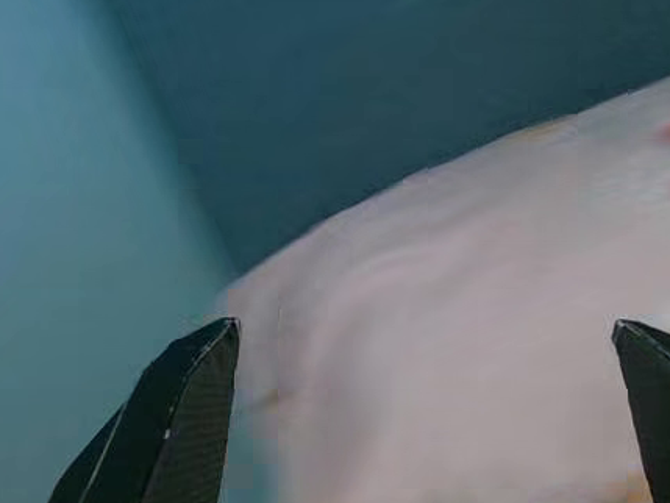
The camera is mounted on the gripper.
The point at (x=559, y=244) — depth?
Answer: about 37.6 centimetres
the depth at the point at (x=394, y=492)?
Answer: about 35.3 centimetres
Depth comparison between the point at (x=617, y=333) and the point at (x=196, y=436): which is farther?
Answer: the point at (x=617, y=333)
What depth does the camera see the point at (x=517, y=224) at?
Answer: about 38.8 centimetres
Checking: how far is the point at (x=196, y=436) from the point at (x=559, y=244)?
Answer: about 32.8 centimetres
